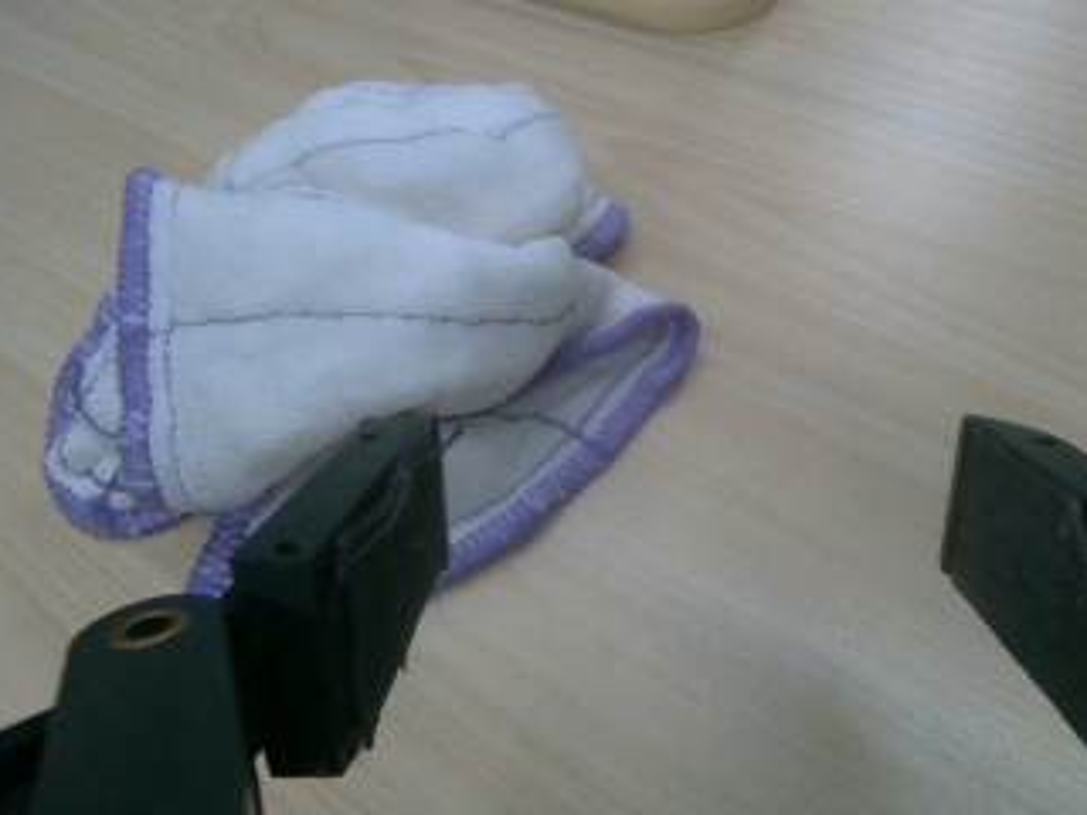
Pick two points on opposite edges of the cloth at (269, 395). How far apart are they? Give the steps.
Real span ≈ 13.4 cm
Endpoints: (75, 523), (592, 184)
Apparent span = sqrt((592 - 75)^2 + (523 - 184)^2) = 618 px
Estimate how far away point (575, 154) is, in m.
0.164
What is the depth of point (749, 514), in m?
0.155
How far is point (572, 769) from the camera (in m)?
0.129
